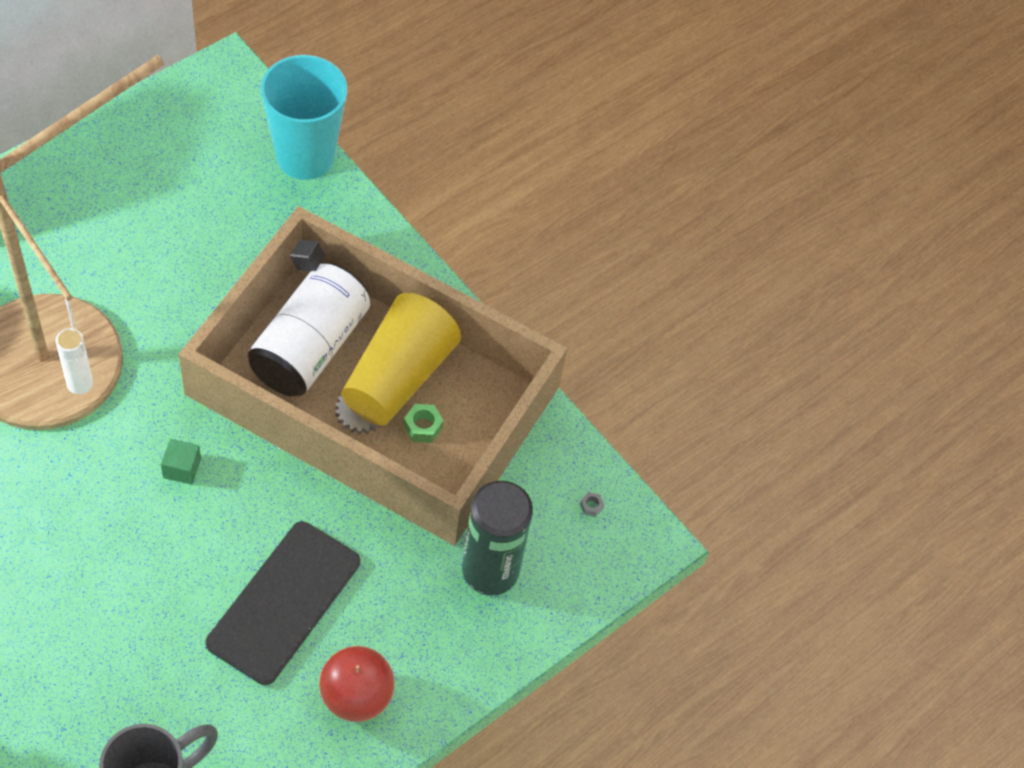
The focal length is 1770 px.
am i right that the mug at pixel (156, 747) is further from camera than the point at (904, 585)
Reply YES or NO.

NO

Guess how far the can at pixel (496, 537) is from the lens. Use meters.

1.51

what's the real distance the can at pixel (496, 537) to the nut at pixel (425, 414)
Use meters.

0.22

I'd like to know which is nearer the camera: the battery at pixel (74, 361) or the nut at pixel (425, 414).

battery

